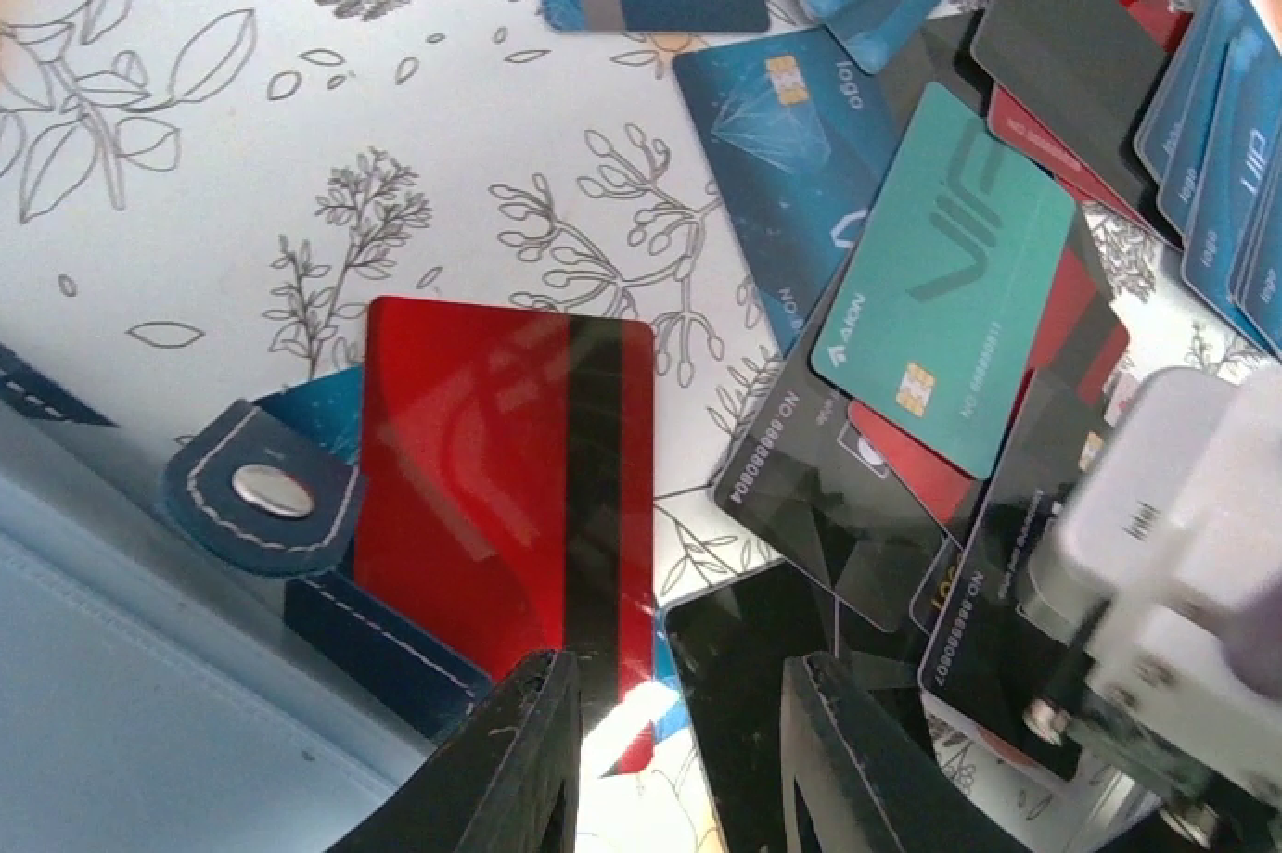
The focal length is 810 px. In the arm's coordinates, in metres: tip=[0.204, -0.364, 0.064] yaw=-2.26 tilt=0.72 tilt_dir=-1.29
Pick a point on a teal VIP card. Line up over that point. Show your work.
Teal VIP card: pixel (930, 325)
Going straight down, the gripper lands at: (551, 636)
Error right in the picture ≈ 0.091 m
Error up in the picture ≈ 0.064 m
Picture right, in the arm's axes = (cos(yaw), sin(yaw)) = (cos(-2.26), sin(-2.26)) = (-0.636, -0.772)
Picture up, in the arm's axes = (-sin(yaw), cos(yaw)) = (0.772, -0.636)
Move = error right · picture right + error up · picture up = 0.091 · (-0.636, -0.772) + 0.064 · (0.772, -0.636) = (-0.008, -0.111) m
New position = tip + move = (0.204, -0.364) + (-0.008, -0.111) = (0.196, -0.475) m
Distance to move = √((-0.008)² + (-0.111)²) = 0.111 m
Lined up to begin with (within 0.02 m)? 0.111 ≥ 0.02, so no
